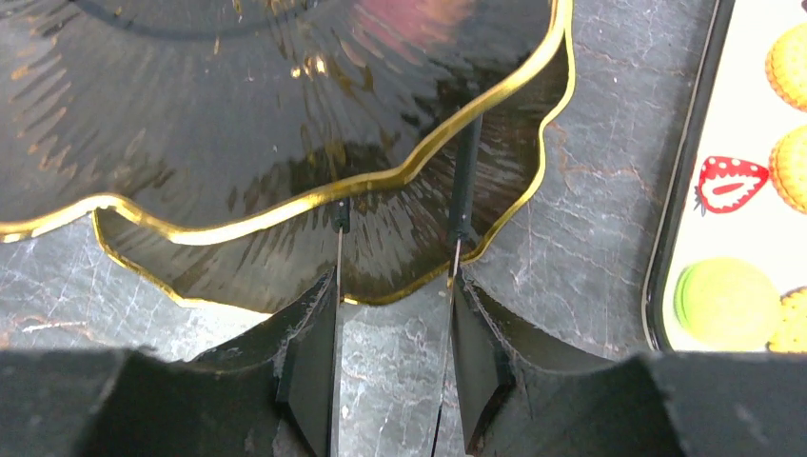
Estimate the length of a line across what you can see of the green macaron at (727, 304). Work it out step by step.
True size ≈ 4.7 cm
Edges: (675, 304), (779, 304)
Size in pixels = 779 - 675 = 104 px
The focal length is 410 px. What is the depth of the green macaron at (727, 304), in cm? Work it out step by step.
Distance = focal length × true size / size in pixels = 410 × 4.7 / 104 = 18.5 cm
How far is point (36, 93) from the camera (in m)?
0.085
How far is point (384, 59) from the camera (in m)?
0.079
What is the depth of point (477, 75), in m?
0.076
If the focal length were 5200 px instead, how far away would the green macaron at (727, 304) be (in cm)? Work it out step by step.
Distance = focal length × true size / size in pixels = 5200 × 4.7 / 104 = 235.0 cm
